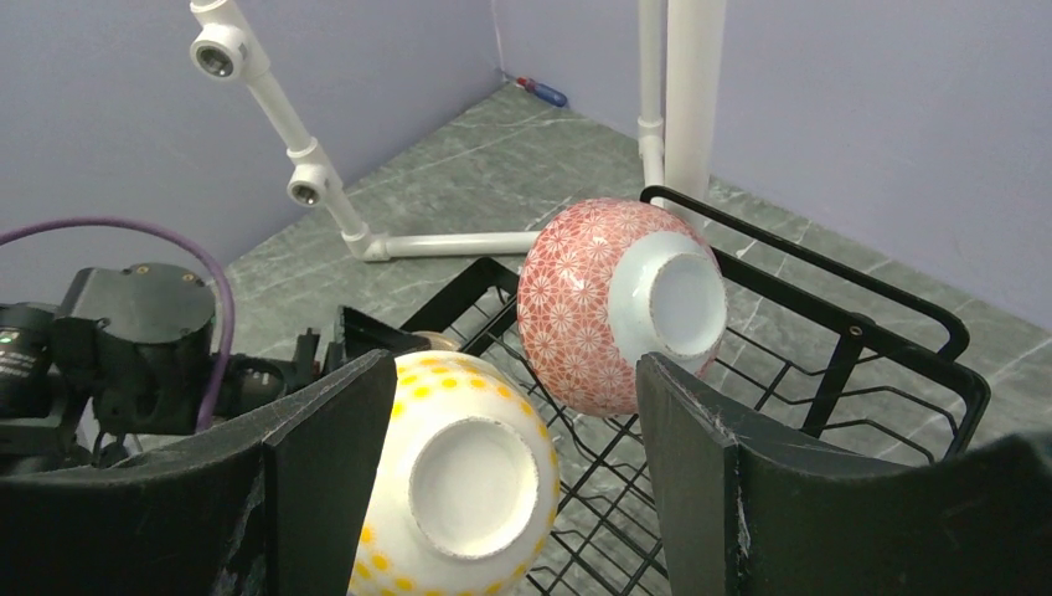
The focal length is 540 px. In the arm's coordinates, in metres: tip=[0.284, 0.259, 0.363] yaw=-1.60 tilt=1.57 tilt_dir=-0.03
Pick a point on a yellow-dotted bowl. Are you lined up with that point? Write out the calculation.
Yellow-dotted bowl: at (465, 489)
Where the gripper would land if lowered vertically: (558, 490)
Gap right in the image ~ -0.034 m
Gap up in the image ~ -0.005 m
Image right, in the arm's axes = (cos(yaw), sin(yaw)) = (cos(-1.60), sin(-1.60)) = (-0.029, -1.000)
Image up, in the arm's axes = (-sin(yaw), cos(yaw)) = (1.000, -0.029)
Move = gap right * image right + gap up * image up = -0.034 * (-0.029, -1.000) + (-0.005) * (1.000, -0.029) = (-0.004, 0.034) m
Goal = tip + move = (0.284, 0.259) + (-0.004, 0.034) = (0.280, 0.293) m
Length of the move = sqrt((-0.004)**2 + 0.034**2) = 0.034 m
Lined up (within 0.02 m)? 0.034 >= 0.02, so no
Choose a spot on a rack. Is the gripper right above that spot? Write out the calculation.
Rack: at (601, 558)
Where the gripper would land if lowered vertically: (558, 490)
Gap right in the image ~ 0.003 m
Gap up in the image ~ 0.037 m, after correcting for the viewing angle (in raw pixels, the point is below the landing spot)
Image right, in the arm's axes = (cos(yaw), sin(yaw)) = (cos(-1.60), sin(-1.60)) = (-0.029, -1.000)
Image up, in the arm's axes = (-sin(yaw), cos(yaw)) = (1.000, -0.029)
Move = gap right * image right + gap up * image up = 0.003 * (-0.029, -1.000) + 0.037 * (1.000, -0.029) = (0.037, -0.004) m
Goal = tip + move = (0.284, 0.259) + (0.037, -0.004) = (0.321, 0.255) m
Length of the move = sqrt(0.037**2 + (-0.004)**2) = 0.037 m
Lined up (within 0.02 m)? 0.037 >= 0.02, so no
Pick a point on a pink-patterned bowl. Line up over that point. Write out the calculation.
Pink-patterned bowl: at (623, 294)
Where the gripper would land if lowered vertically: (558, 490)
Gap right in the image ~ 0.035 m
Gap up in the image ~ 0.069 m
Image right, in the arm's axes = (cos(yaw), sin(yaw)) = (cos(-1.60), sin(-1.60)) = (-0.029, -1.000)
Image up, in the arm's axes = (-sin(yaw), cos(yaw)) = (1.000, -0.029)
Move = gap right * image right + gap up * image up = 0.035 * (-0.029, -1.000) + 0.069 * (1.000, -0.029) = (0.068, -0.037) m
Goal = tip + move = (0.284, 0.259) + (0.068, -0.037) = (0.352, 0.222) m
Length of the move = sqrt(0.068**2 + (-0.037)**2) = 0.077 m
Lined up to begin with (within 0.02 m)? 0.077 >= 0.02, so no
